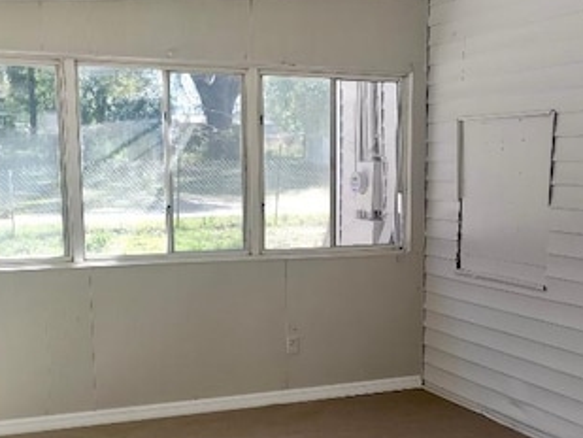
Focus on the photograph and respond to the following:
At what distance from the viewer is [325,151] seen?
5.74 m

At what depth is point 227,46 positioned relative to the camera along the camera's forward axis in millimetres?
5386

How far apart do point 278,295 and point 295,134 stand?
1064mm

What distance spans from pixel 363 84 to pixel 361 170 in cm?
59

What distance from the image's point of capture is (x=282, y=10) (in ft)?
18.0

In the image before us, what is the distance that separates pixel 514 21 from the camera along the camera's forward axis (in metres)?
4.93

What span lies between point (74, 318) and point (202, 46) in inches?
72.1

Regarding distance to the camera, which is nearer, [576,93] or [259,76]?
[576,93]

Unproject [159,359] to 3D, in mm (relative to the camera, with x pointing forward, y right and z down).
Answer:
(5305, -829, 887)

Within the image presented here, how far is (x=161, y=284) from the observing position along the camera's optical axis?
17.4ft

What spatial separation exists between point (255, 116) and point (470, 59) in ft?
4.60

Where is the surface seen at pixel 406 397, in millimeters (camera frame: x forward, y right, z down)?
(5688, 791, 1225)

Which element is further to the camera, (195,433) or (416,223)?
(416,223)

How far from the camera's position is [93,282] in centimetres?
515

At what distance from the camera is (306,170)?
5.69 metres

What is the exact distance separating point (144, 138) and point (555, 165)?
8.00ft

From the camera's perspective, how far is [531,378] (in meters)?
4.80

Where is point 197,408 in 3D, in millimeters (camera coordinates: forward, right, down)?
(5393, -607, 1223)

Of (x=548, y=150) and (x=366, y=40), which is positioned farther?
(x=366, y=40)

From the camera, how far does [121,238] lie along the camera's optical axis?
525 centimetres

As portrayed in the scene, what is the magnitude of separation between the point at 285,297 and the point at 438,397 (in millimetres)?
1258
